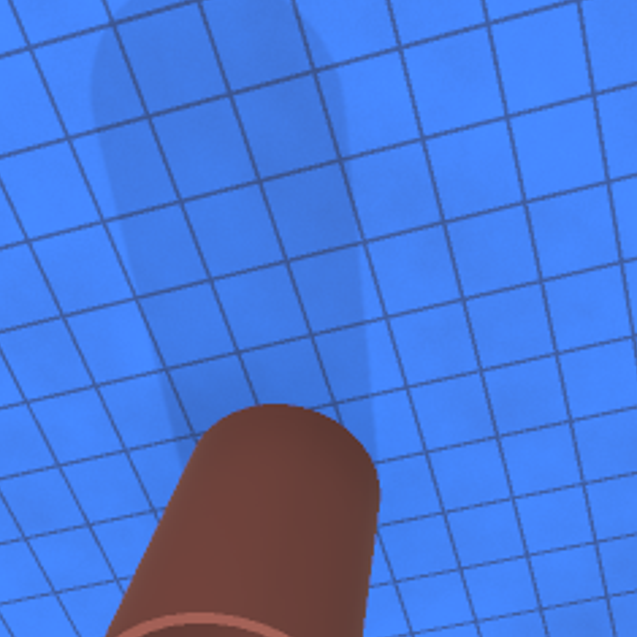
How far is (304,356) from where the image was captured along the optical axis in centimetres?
32.4

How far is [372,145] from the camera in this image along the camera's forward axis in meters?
0.298

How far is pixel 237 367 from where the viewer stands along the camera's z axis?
1.076 ft

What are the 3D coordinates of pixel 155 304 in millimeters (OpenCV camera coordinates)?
(-49, -3, 324)

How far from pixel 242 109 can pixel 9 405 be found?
126 mm

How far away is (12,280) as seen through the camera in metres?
0.327

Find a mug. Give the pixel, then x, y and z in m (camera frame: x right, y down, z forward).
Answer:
(261, 567), at (-0.014, 0.062, 0.247)

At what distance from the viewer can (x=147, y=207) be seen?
313 mm

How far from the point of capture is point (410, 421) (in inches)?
12.89

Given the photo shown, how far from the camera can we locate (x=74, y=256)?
1.055 feet

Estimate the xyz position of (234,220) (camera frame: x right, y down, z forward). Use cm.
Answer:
(-2.4, -2.8, 31.1)

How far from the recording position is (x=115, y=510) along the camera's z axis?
354mm
